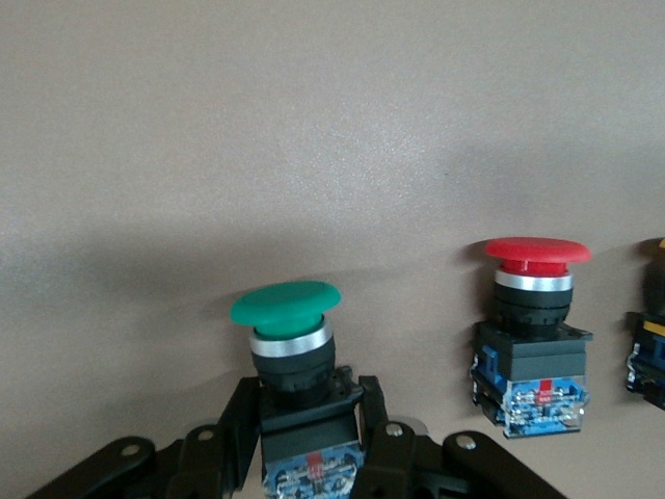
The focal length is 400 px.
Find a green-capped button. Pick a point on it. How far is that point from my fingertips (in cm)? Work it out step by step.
Where the fingertips would meet: pixel (308, 397), depth ≈ 16.4 cm
Green-capped button: pixel (285, 311), depth ≈ 12.8 cm
Ahead = object depth − fingertip depth = 12.8 − 16.4 = -3.6 cm
Right of the fingertips ≈ -0.5 cm
Down from the fingertips ≈ -4.1 cm
Total distance = √(ahead² + right² + down²) = √((-3.6)² + (-0.5)² + (-4.1)²) = 5.5 cm
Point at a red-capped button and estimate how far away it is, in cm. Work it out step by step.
Position in the image: (536, 257)
Edges: (494, 256), (590, 256)
Apparent span = 590 − 494 = 96 px
Actual span ≈ 3.4 cm
Distance from the camera = focal length × actual span / apparent span = 400 × 3.4 / 96 = 14.2 cm
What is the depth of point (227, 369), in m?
0.17
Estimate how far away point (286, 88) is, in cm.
15.7
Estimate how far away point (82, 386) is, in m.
0.16
